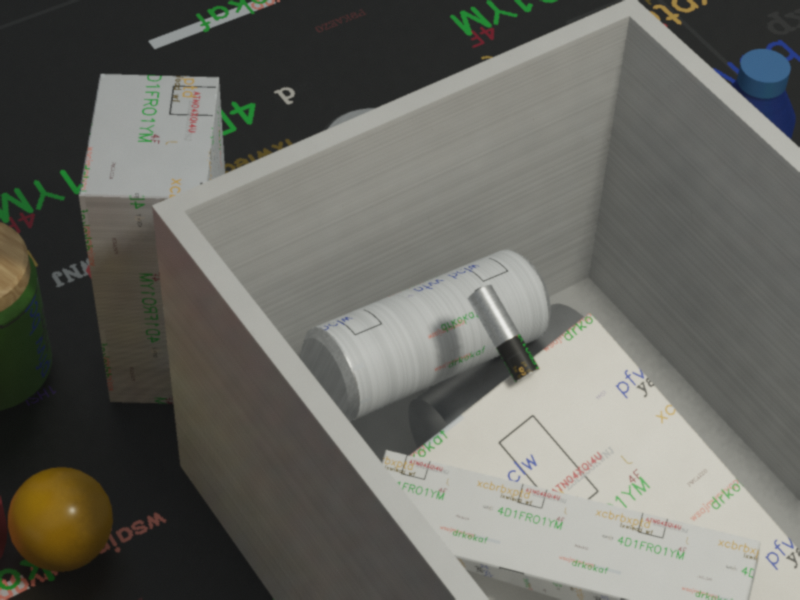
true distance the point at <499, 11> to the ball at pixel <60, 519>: 55 cm
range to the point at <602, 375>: 95 cm
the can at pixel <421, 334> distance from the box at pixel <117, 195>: 18 cm
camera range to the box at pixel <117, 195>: 98 cm
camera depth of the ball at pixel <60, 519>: 100 cm
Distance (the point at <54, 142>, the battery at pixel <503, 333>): 44 cm
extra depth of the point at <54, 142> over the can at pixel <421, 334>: 28 cm
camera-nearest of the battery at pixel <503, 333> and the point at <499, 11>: the battery at pixel <503, 333>
